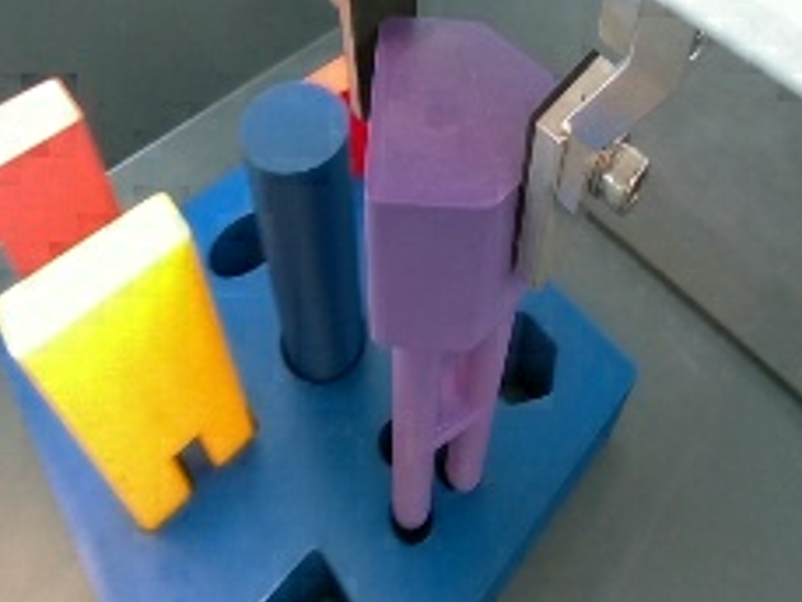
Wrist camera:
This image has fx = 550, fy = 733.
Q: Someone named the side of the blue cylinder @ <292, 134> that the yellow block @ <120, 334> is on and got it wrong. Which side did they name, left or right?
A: right
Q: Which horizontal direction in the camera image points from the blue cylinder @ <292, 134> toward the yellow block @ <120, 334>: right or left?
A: left
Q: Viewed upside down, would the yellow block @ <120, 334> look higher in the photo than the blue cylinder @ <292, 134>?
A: yes
